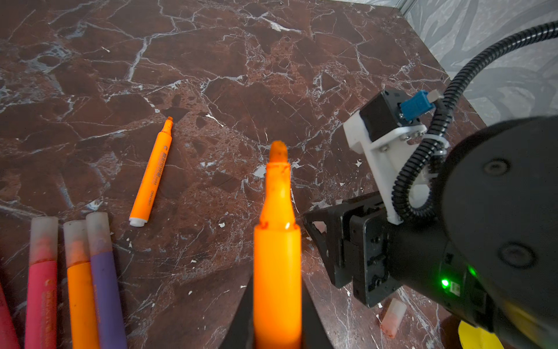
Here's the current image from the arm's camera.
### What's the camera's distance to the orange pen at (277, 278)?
Seen from the camera, the orange pen at (277, 278) lies at a depth of 2.3 in.

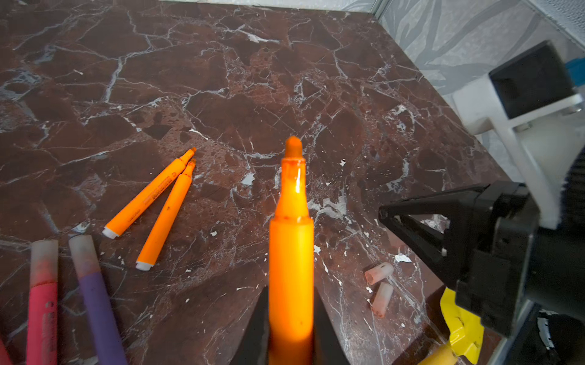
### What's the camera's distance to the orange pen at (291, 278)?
Seen from the camera, the orange pen at (291, 278) lies at a depth of 2.5 in.

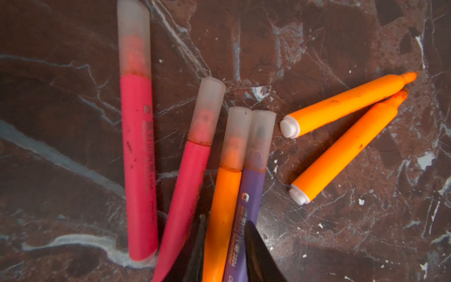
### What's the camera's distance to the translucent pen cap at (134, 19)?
Seen from the camera, the translucent pen cap at (134, 19) lies at a depth of 3.3 in.

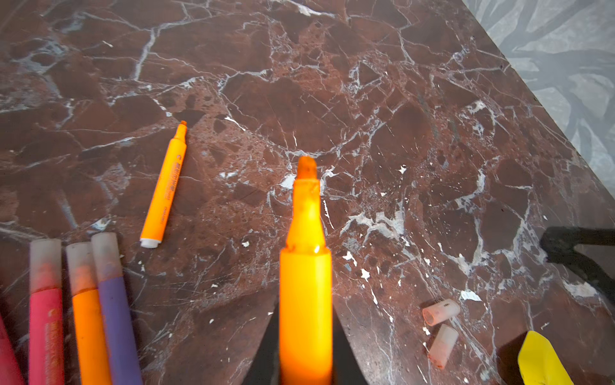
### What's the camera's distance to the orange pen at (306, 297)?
Seen from the camera, the orange pen at (306, 297) lies at a depth of 2.3 in.

